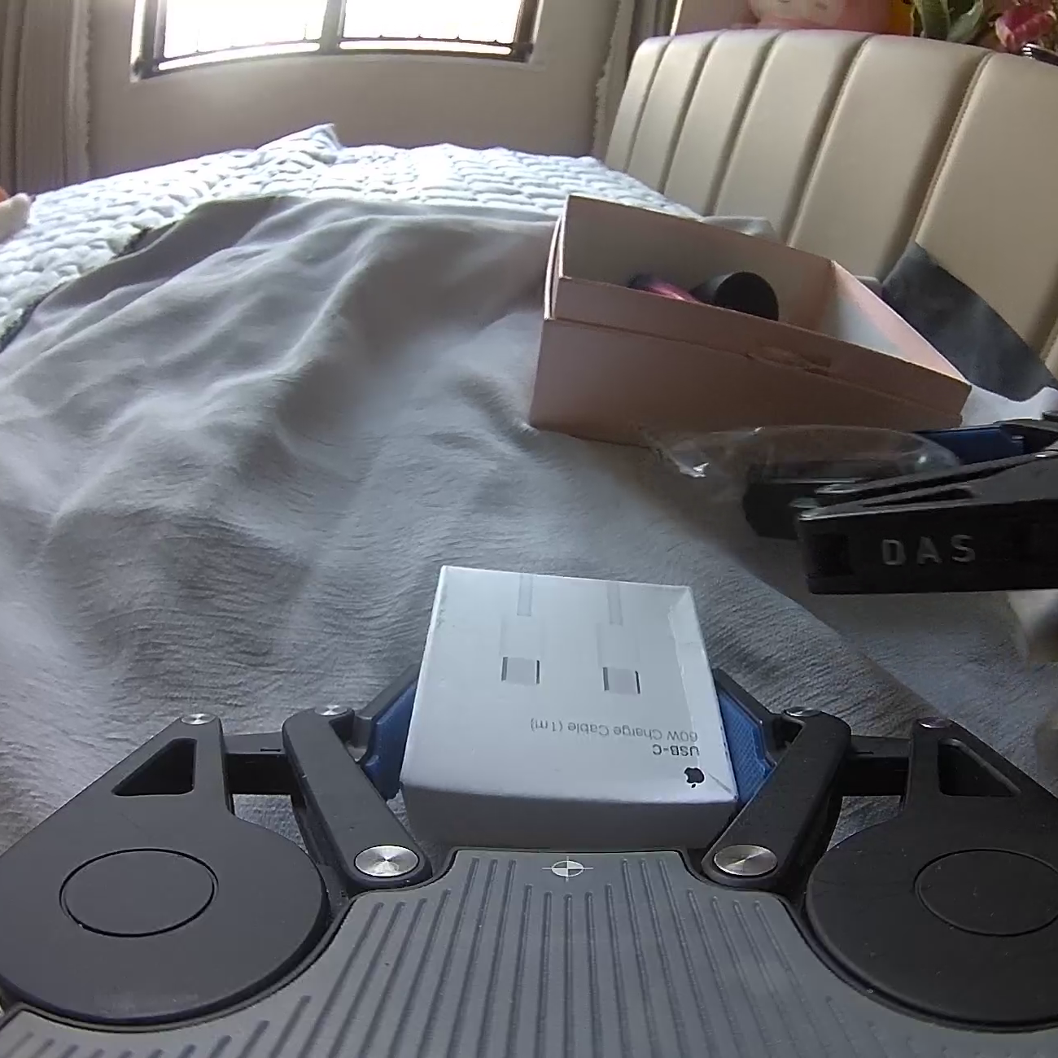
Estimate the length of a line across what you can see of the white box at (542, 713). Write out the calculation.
Real size ~ 6.1 cm
Edge pixels: (414, 702), (722, 729)
Apparent size = sqrt((722 - 414)**2 + (729 - 702)**2) = 309 px
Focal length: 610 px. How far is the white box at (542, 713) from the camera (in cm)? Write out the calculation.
Depth = focal length * real size / apparent size = 610 * 6.1 / 309 = 12.0 cm
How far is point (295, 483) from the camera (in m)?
0.197
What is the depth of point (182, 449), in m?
0.181
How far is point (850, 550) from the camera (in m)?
0.131
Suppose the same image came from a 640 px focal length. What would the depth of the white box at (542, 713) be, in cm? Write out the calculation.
Depth = focal length * real size / apparent size = 640 * 6.1 / 309 = 12.6 cm
